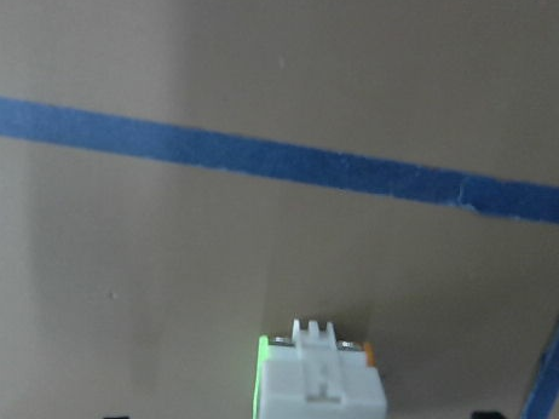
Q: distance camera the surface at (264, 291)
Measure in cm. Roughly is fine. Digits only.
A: 16
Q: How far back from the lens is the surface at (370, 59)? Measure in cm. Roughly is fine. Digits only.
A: 14
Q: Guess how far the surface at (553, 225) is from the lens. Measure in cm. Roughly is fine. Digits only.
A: 15
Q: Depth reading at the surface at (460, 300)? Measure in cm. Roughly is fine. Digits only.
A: 16
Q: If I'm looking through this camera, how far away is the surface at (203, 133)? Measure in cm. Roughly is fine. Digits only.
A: 14
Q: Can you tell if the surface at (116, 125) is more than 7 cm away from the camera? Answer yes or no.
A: Yes.
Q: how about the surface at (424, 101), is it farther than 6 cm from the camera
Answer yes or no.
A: Yes.
